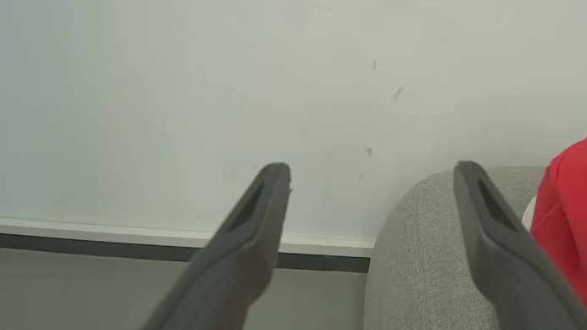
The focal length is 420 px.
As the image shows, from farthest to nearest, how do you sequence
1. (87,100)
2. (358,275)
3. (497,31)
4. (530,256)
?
(358,275), (87,100), (497,31), (530,256)

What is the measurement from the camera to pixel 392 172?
22.58 inches

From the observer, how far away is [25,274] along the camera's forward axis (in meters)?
0.778

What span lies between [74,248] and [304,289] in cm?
40.9

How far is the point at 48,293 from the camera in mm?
743

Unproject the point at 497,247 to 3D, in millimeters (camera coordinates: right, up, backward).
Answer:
(40, -17, -75)

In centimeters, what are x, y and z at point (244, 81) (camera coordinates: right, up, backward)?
(-5.9, 10.6, -54.9)

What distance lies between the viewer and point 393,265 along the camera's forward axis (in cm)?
38.2

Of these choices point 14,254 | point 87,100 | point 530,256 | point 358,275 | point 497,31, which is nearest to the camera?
point 530,256

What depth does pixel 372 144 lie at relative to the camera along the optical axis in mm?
556

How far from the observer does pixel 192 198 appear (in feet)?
2.237

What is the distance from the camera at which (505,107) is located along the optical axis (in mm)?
481

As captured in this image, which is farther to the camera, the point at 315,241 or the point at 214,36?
the point at 315,241

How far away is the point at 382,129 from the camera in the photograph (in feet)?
1.774

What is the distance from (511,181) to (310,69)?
10.83 inches

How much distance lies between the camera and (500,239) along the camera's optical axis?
0.076m

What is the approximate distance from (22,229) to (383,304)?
669 millimetres

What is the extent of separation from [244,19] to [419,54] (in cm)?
21.0

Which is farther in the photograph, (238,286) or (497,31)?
(497,31)

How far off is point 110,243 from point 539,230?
726 mm

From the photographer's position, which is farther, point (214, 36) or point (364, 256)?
point (364, 256)

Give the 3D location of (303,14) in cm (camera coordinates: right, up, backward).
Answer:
(1.3, 17.4, -48.4)

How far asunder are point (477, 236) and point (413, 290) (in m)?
0.263
